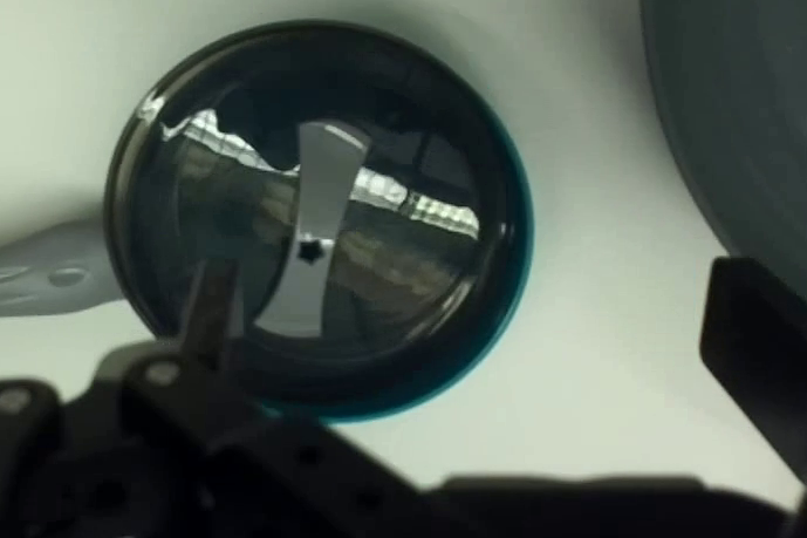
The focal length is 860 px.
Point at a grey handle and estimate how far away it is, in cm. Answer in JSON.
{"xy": [333, 142], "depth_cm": 24.0}
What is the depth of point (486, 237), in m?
0.237
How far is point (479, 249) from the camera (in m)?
0.238
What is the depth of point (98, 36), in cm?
25.8
